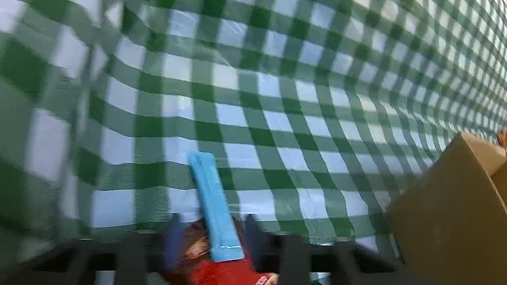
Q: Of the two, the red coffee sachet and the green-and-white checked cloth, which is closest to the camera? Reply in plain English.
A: Looks like the red coffee sachet.
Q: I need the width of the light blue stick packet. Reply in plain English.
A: 23mm or so.
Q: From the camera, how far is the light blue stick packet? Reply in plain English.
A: About 216mm.
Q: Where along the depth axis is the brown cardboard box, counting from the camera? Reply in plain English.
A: Close to 196mm.
